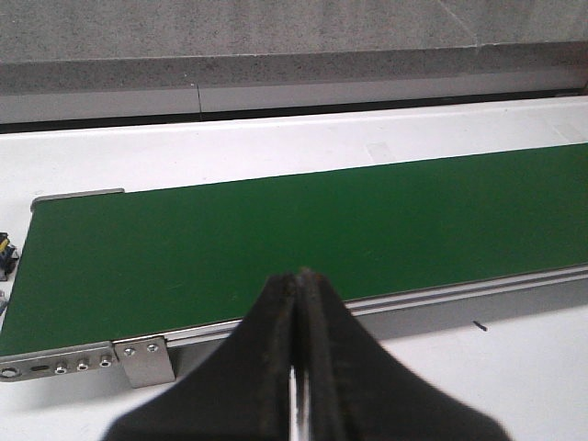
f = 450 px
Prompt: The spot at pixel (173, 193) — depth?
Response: 41.9 centimetres.

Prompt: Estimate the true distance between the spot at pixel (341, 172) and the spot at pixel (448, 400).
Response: 39.1 centimetres.

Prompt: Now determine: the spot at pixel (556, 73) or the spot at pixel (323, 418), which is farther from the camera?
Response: The spot at pixel (556, 73).

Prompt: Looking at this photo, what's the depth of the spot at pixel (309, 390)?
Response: 7.9 centimetres.

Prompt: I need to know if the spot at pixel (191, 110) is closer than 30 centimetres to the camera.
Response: No.

